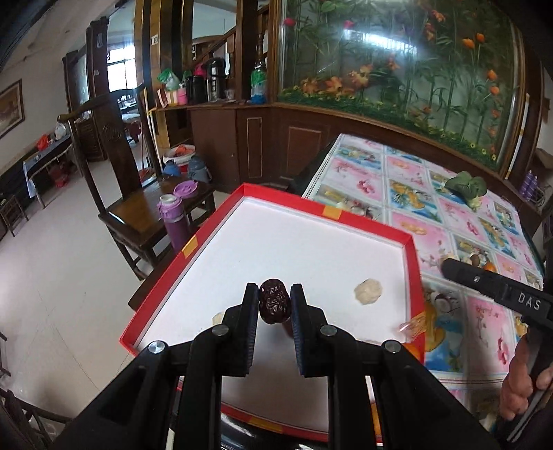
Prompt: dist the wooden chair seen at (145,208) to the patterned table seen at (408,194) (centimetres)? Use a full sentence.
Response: As the crow flies, the wooden chair seen at (145,208) to the patterned table seen at (408,194) is 89 centimetres.

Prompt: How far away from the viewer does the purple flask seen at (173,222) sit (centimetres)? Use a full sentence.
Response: The estimated depth of the purple flask seen at (173,222) from the camera is 46 centimetres.

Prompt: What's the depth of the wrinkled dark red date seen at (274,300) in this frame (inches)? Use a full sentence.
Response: The wrinkled dark red date seen at (274,300) appears at a camera distance of 4 inches.

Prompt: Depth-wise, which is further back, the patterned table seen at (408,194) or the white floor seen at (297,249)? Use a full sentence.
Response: As for the patterned table seen at (408,194) and the white floor seen at (297,249), the farther away is the patterned table.

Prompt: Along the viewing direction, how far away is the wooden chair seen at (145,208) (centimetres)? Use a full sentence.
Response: The wooden chair seen at (145,208) has a depth from the camera of 75 centimetres.

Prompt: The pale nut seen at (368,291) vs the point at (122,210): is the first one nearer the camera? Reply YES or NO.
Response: YES

